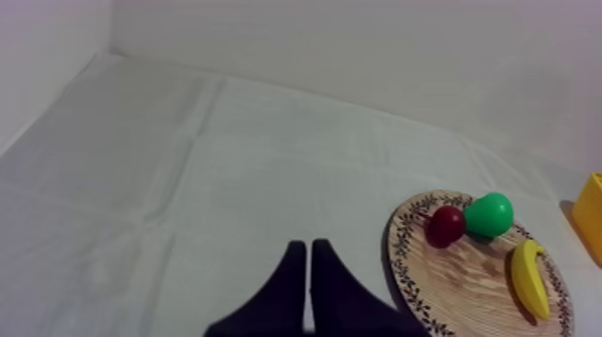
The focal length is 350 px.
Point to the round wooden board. (458,274)
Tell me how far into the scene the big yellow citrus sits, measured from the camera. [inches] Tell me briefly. I don't see any big yellow citrus in this image.
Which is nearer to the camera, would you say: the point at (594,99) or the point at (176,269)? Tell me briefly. I'd say the point at (176,269).
